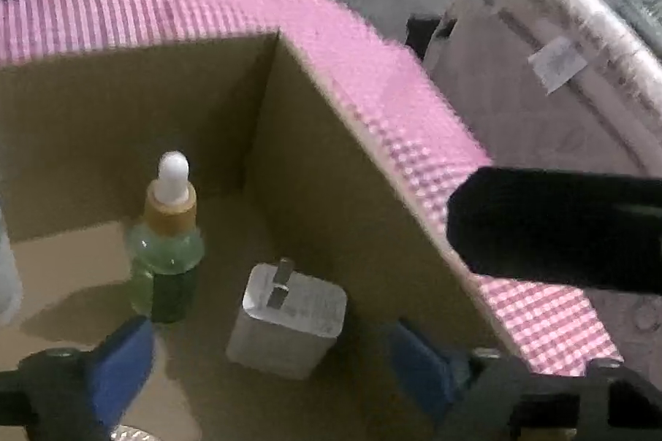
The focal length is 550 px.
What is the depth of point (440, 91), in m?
0.790
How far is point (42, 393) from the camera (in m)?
0.084
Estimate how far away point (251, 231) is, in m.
0.304
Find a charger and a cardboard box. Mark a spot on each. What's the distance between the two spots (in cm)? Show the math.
Charger: pixel (288, 329), depth ≈ 21.8 cm
Cardboard box: pixel (93, 110), depth ≈ 23.2 cm
Offset across the image ≈ 12.7 cm
Depth offset = 23.2 - 21.8 = 1.4 cm
Distance = sqrt(offset across the image^2 + depth offset^2) = sqrt(12.7^2 + 1.4^2) = 12.8 cm
